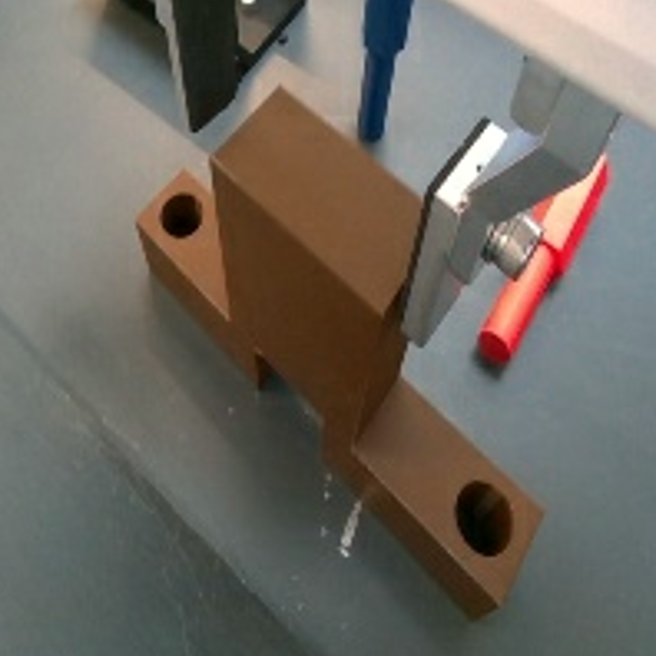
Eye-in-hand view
the point at (465,332) farther than the point at (399,611) by (cm): 4.6
the point at (177,183) distance from the point at (399,611) (cm): 16.1
Euclidean the point at (270,588)–the point at (634,505) (cm): 14.6
closer: the point at (535,114) or the point at (270,588): point at (535,114)
